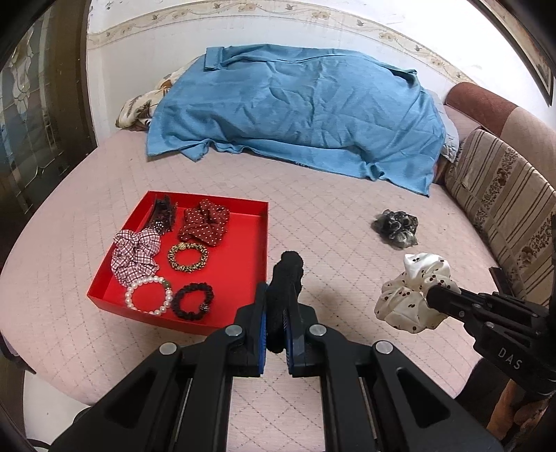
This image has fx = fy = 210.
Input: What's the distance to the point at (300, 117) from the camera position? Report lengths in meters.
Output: 0.537 meters.
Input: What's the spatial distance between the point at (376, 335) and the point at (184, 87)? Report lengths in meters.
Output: 0.851 meters.
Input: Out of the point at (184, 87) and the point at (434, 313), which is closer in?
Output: The point at (434, 313).
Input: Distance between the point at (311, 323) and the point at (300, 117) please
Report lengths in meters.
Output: 0.582 meters.
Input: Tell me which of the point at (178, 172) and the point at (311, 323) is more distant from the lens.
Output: The point at (178, 172).
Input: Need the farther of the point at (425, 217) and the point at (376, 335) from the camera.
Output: The point at (425, 217).
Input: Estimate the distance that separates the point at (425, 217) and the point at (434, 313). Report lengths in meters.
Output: 0.467 meters.
